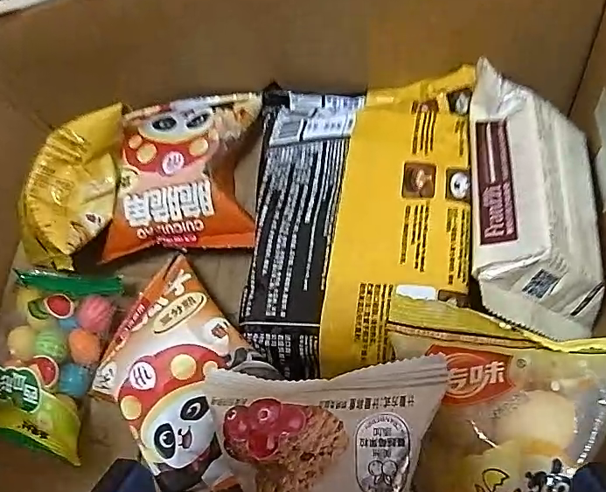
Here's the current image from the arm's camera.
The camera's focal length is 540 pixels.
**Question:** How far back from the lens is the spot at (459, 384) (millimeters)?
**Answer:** 159 mm from the camera.

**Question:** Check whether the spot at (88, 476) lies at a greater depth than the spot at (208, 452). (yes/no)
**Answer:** Yes.

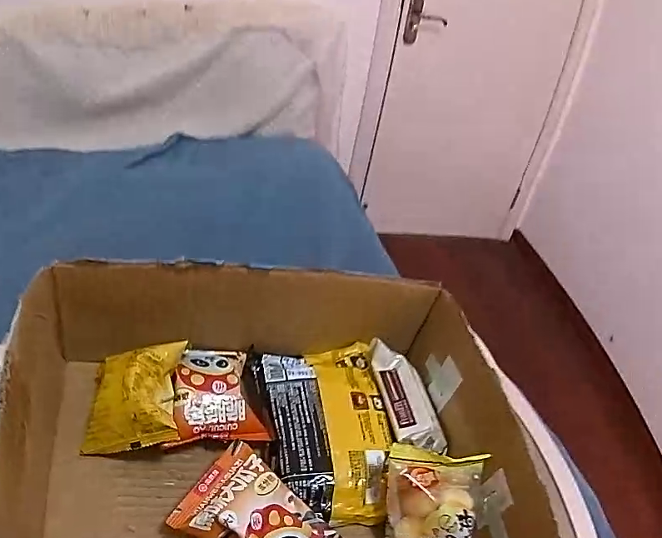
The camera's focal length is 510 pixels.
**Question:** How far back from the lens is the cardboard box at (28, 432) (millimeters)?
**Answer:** 265 mm from the camera.

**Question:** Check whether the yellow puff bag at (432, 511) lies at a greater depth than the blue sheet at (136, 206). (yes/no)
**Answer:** No.

